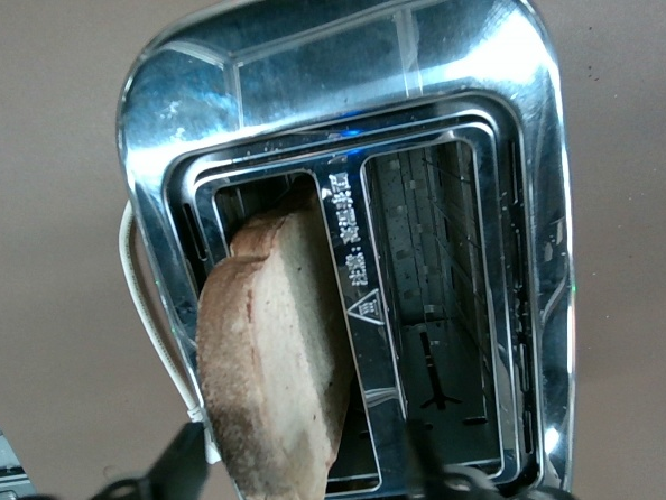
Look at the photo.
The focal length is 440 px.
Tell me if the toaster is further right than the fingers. yep
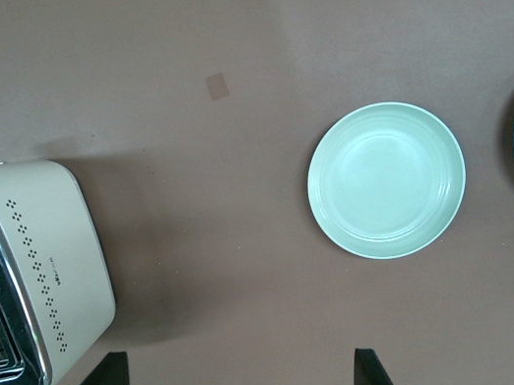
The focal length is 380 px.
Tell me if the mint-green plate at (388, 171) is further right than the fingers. yep
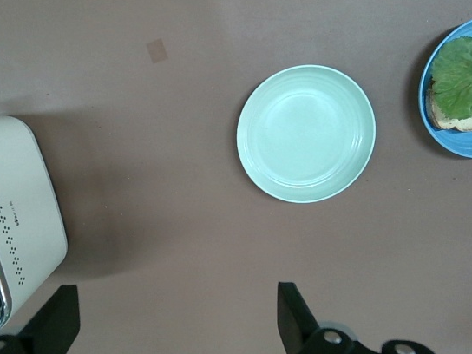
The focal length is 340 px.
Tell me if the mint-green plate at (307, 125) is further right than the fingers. yep
